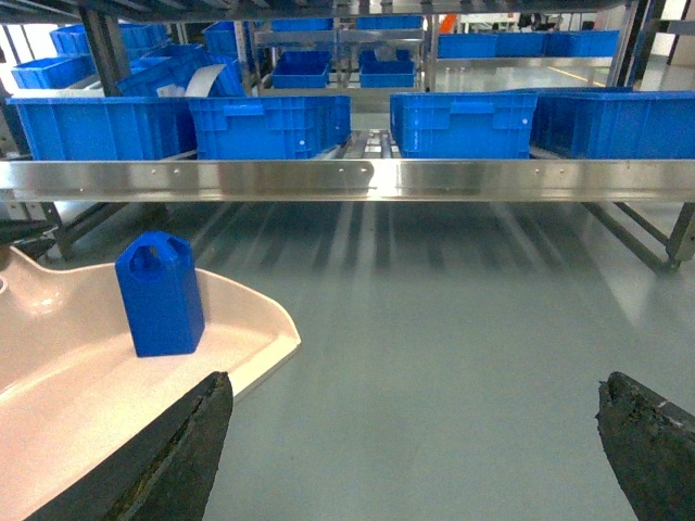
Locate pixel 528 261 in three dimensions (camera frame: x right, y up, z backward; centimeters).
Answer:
(50.1, 2.7, -127.0)

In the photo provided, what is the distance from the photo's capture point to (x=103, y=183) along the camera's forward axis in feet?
3.411

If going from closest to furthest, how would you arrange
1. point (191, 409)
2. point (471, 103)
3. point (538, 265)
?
1. point (191, 409)
2. point (471, 103)
3. point (538, 265)

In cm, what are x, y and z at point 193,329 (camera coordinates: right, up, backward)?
(-11.7, -4.3, -31.1)

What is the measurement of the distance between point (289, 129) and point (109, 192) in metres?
0.465

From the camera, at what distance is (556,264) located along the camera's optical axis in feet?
4.105

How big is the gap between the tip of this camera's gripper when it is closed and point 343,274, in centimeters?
109.4

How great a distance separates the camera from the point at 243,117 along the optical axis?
1058 millimetres

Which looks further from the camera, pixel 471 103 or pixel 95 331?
pixel 471 103

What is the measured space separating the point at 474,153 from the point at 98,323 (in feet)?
3.055

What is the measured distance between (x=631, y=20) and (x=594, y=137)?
2.100 feet

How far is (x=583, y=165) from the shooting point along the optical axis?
1.004 metres

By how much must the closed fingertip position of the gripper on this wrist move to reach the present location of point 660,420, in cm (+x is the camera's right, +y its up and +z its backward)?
(4.9, -0.6, 1.9)

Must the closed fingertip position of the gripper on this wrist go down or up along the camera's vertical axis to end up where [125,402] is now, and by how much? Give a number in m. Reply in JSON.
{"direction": "down", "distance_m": 0.061}

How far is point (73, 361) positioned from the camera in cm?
30.9

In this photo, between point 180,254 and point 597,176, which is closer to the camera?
point 180,254

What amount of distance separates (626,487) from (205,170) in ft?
3.424

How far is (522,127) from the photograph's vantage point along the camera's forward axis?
40.08 inches

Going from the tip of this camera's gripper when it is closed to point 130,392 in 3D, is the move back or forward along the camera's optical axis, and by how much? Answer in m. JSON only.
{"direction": "forward", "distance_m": 0.178}

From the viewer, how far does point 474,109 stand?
3.296ft

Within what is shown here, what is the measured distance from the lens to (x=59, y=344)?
1.012 ft

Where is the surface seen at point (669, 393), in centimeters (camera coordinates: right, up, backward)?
(58.5, -23.2, -80.9)

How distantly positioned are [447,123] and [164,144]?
0.693 meters

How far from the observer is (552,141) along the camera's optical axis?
4.171 ft

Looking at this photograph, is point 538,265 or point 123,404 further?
point 538,265

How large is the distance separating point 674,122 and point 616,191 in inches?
8.46

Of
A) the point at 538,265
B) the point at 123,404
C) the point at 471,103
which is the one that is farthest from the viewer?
the point at 538,265
